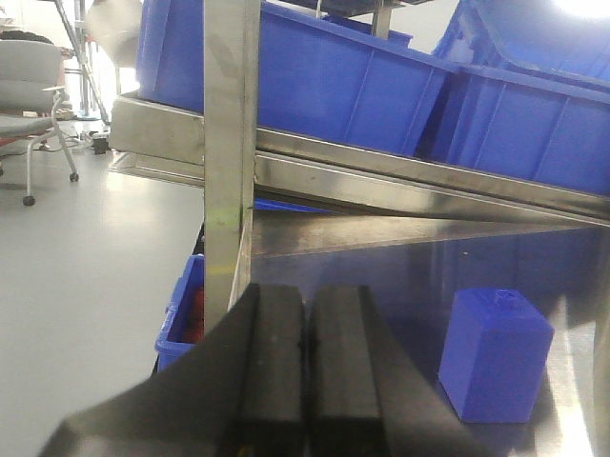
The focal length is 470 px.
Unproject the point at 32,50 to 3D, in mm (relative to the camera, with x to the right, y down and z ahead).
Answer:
(-1391, -840, 2547)

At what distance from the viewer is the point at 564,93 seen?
0.671 meters

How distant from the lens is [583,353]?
1.224 ft

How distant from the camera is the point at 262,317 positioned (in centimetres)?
9.7

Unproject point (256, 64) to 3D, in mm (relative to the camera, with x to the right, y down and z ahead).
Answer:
(-44, -174, 573)

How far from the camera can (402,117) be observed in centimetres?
72.4

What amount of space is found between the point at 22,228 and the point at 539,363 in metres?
2.256

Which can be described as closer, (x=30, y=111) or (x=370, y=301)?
(x=370, y=301)

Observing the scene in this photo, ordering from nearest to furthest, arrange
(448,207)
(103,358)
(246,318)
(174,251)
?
1. (246,318)
2. (448,207)
3. (103,358)
4. (174,251)

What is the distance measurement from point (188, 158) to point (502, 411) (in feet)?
1.579

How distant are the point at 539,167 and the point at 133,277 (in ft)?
4.857

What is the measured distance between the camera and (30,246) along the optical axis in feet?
6.395

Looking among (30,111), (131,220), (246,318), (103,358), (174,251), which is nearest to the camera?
(246,318)

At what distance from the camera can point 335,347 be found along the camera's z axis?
87mm

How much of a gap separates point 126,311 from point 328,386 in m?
1.633

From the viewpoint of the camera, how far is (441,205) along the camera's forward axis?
65.9 centimetres

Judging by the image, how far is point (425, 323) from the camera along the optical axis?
1.303ft

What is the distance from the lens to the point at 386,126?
2.381 ft

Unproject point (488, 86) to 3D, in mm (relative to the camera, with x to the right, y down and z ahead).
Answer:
(273, -170, 662)

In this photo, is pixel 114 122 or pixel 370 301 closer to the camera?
pixel 370 301

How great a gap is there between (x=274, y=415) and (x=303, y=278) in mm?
383

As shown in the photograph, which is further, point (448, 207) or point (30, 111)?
point (30, 111)

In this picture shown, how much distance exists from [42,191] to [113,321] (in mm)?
1328
